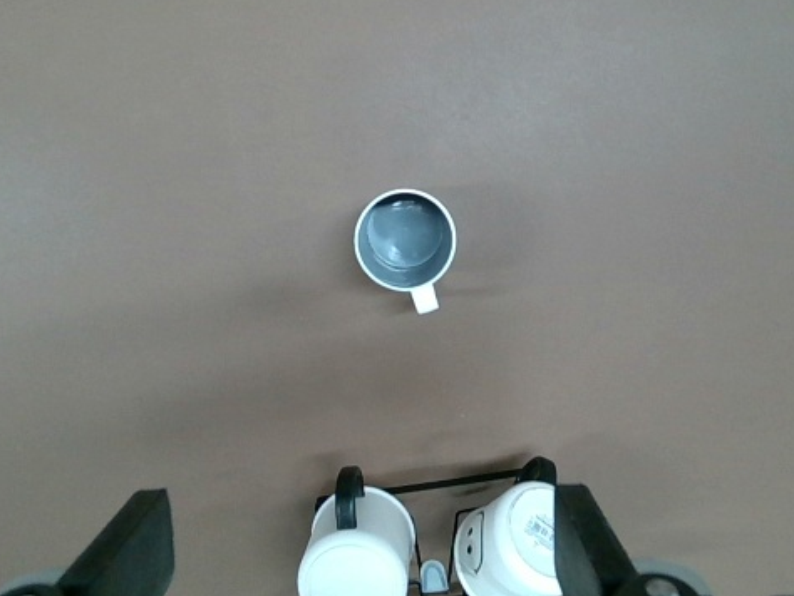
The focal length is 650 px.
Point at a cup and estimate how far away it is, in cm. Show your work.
Pixel: (355, 561)
Endpoints: (311, 540), (407, 569)
Size in the image = sqrt((407 - 311)**2 + (569 - 540)**2) = 100 px
Real size ~ 8.1 cm
Distance = focal length * real size / size in the image = 650 * 8.1 / 100 = 52.6 cm
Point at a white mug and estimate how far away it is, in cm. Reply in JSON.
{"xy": [505, 543], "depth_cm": 51.0}
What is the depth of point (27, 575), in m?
0.679
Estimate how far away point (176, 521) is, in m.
0.667
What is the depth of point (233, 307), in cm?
63.5
